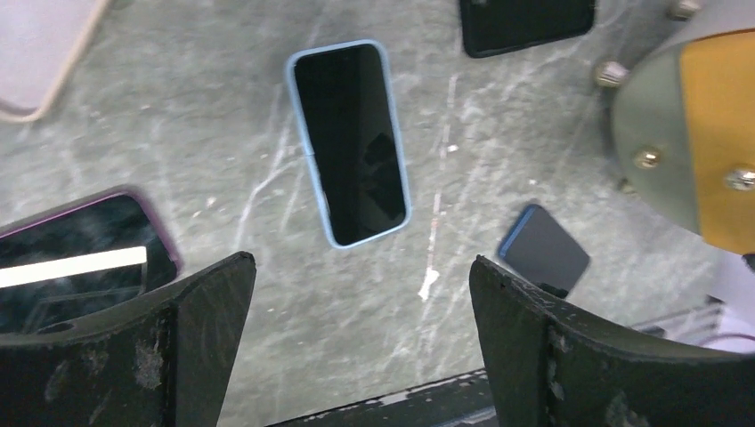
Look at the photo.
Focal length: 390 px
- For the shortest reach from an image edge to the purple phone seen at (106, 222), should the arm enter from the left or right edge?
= left
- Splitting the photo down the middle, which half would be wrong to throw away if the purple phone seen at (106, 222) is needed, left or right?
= left
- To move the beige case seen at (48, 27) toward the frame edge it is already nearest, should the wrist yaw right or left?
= right
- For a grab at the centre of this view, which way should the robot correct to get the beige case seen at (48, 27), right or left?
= left
